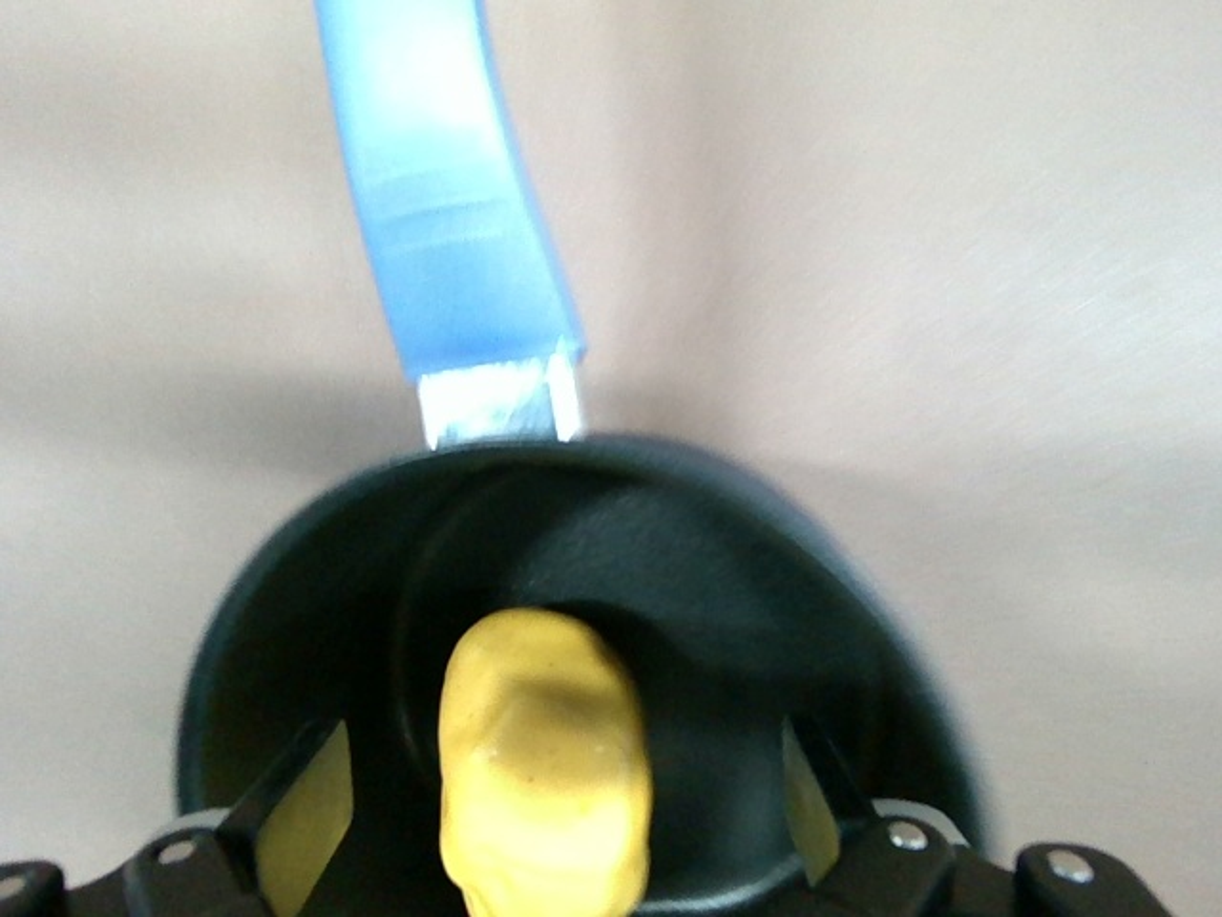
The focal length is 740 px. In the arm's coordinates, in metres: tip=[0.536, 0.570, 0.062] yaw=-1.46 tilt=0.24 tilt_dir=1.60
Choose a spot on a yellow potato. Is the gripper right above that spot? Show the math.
Yellow potato: at (547, 763)
Spot straight below the gripper: (596, 685)
Gap right in the picture ~ -0.009 m
Gap up in the picture ~ -0.014 m
Picture right, in the arm's axes = (cos(yaw), sin(yaw)) = (cos(-1.46), sin(-1.46)) = (0.111, -0.994)
Picture up, in the arm's axes = (-sin(yaw), cos(yaw)) = (0.994, 0.111)
Move = gap right * picture right + gap up * picture up = -0.009 * (0.111, -0.994) + (-0.014) * (0.994, 0.111) = (-0.015, 0.007) m
New position = tip + move = (0.536, 0.570) + (-0.015, 0.007) = (0.521, 0.577) m
Distance to move = sqrt((-0.015)**2 + 0.007**2) = 0.017 m
Lined up (within 0.02 m)? 0.017 < 0.02, so yes
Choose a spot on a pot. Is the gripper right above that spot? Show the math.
Pot: at (766, 572)
Spot straight below the gripper: (596, 685)
Gap right in the picture ~ 0.041 m
Gap up in the picture ~ 0.022 m
Picture right, in the arm's axes = (cos(yaw), sin(yaw)) = (cos(-1.46), sin(-1.46)) = (0.111, -0.994)
Picture up, in the arm's axes = (-sin(yaw), cos(yaw)) = (0.994, 0.111)
Move = gap right * picture right + gap up * picture up = 0.041 * (0.111, -0.994) + 0.022 * (0.994, 0.111) = (0.026, -0.038) m
New position = tip + move = (0.536, 0.570) + (0.026, -0.038) = (0.562, 0.532) m
Distance to move = sqrt(0.026**2 + (-0.038)**2) = 0.046 m
Lined up (within 0.02 m)? 0.046 >= 0.02, so no
